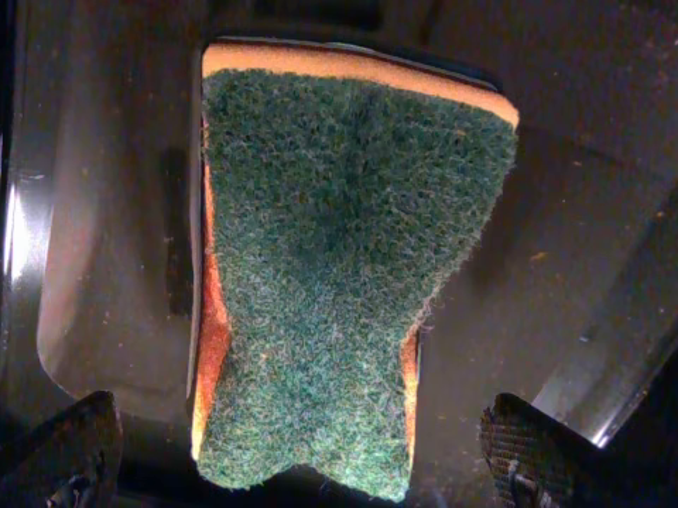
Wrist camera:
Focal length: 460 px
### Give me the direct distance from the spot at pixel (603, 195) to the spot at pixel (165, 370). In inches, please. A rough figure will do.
Roughly 5 inches.

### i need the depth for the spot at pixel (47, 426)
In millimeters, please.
Somewhere near 71 millimeters.

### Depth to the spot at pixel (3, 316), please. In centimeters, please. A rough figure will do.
It's about 11 centimeters away.

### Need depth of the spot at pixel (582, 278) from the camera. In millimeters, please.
It's about 124 millimeters away.

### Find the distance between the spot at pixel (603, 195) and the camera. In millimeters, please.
It's 115 millimeters away.

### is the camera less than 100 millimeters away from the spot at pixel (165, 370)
no

